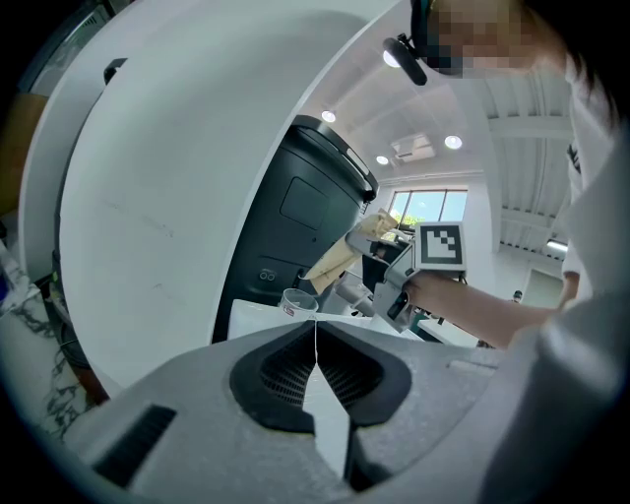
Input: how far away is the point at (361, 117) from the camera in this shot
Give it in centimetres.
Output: 413.6 centimetres
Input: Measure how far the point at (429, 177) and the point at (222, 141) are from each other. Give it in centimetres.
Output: 663.3 centimetres
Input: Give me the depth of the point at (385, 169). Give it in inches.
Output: 233.3 inches
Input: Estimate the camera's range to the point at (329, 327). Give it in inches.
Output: 3.8 inches
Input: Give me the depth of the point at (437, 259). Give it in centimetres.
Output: 15.0 centimetres
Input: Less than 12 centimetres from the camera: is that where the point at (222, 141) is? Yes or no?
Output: No
